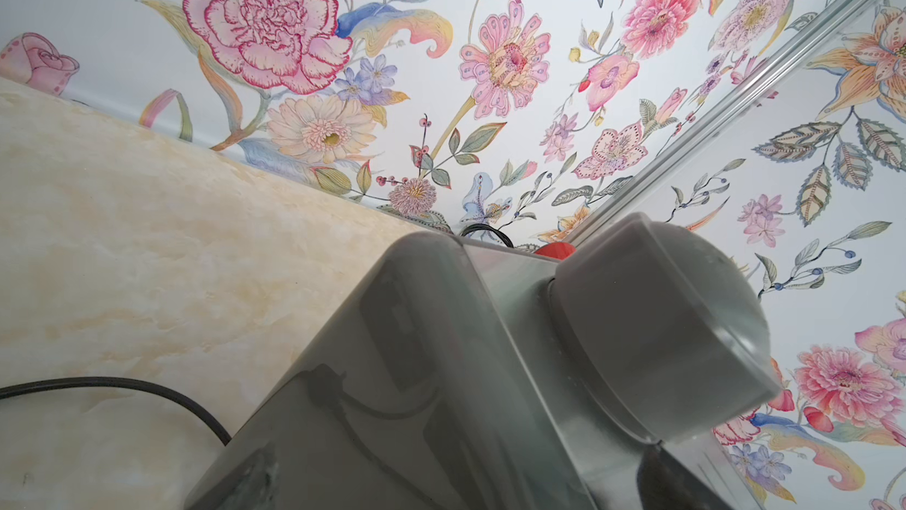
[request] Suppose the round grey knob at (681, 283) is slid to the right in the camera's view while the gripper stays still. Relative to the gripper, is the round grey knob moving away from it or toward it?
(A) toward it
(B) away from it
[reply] (B) away from it
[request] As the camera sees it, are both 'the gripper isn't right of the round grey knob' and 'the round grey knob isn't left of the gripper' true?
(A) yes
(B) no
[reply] (A) yes
